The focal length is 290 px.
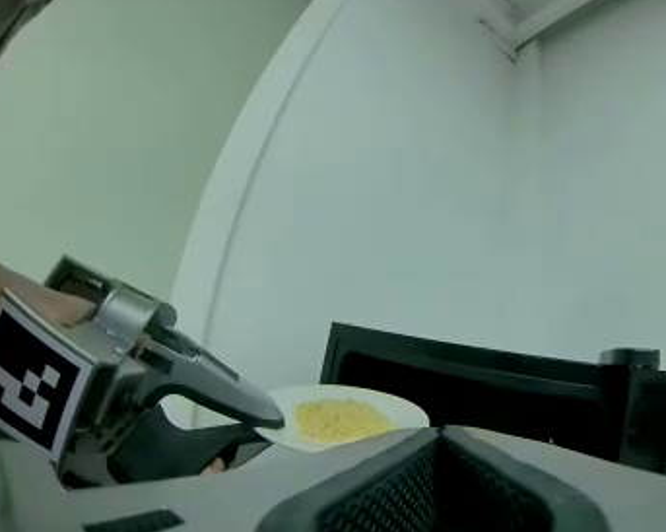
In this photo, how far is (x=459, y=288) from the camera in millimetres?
951

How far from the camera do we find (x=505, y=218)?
107.8 cm

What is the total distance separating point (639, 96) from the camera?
59.7cm

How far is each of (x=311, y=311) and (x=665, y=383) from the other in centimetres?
76.1

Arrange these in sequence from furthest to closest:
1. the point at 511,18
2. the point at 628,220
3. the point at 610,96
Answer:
the point at 511,18
the point at 610,96
the point at 628,220

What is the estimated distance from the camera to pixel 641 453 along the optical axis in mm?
102

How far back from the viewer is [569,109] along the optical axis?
2.992ft

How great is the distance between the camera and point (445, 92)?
1087 mm

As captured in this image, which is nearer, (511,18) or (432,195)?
(432,195)

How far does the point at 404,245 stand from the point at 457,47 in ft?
3.556

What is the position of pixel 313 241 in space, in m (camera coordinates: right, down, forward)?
(-0.054, -0.066, 0.843)

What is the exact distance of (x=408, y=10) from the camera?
1104mm

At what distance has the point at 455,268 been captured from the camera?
0.960 meters

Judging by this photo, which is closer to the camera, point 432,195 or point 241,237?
point 241,237

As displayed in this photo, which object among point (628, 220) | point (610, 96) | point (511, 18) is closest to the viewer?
point (628, 220)

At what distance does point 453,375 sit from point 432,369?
2.6cm

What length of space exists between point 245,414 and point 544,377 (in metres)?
0.256

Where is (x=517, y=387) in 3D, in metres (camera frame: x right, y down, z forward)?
(0.165, 0.117, 0.223)

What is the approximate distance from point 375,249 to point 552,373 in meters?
0.705

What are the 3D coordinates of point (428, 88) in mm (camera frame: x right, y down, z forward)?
(333, -728, 1058)

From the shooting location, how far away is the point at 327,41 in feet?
3.109

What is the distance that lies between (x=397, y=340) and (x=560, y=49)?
174.5cm
